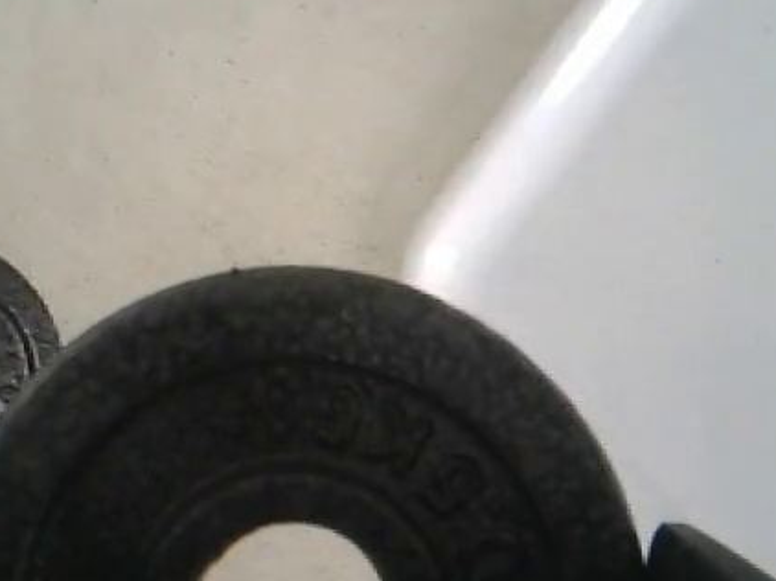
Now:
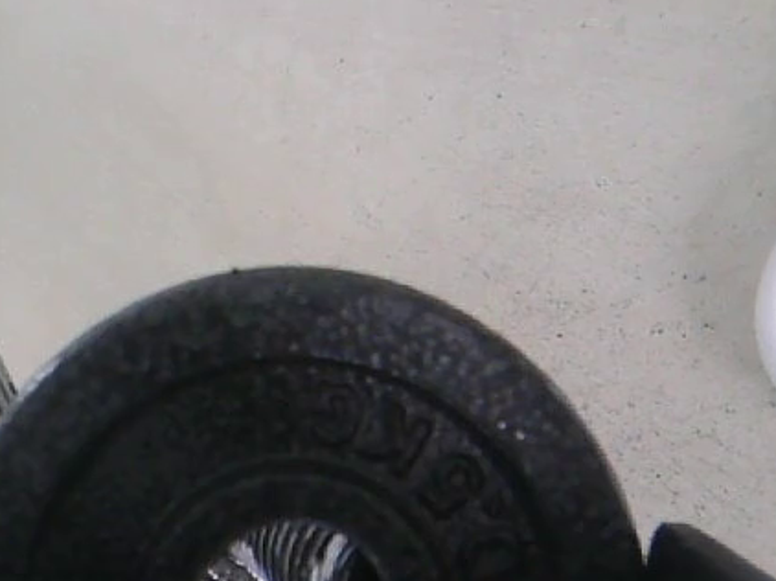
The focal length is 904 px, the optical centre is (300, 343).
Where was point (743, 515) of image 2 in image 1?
hidden
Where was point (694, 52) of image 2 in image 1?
[385, 48]
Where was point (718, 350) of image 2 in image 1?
hidden
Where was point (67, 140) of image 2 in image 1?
out of view
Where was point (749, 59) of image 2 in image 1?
[424, 61]
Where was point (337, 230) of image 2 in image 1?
[76, 171]
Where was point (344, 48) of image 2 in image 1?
out of view
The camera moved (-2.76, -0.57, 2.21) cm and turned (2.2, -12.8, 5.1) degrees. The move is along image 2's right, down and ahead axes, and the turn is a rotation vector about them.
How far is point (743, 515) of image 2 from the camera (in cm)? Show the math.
Same point in image 1: hidden, so can't triangulate
Estimated depth ≈ 23.7 cm
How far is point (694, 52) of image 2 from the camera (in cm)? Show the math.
Same point in image 1: (385, 48)
Lens distortion: small
With the camera's turn undone = (385, 48) rotated by (-2.2, 12.8, -5.1) degrees = (567, 58)
Shift in x = 567 - 694 = -127 px
Pixels from centre = 567 - 300 = 267 px
Depth = (focal length * move right - pixels from centre * move ahead) / shift = (904 * (-2.76) - 267 * 2.21) / (-127) = (-2495.04 - 590.07) / (-127) = -3085.11 / (-127) = 24.3 cm
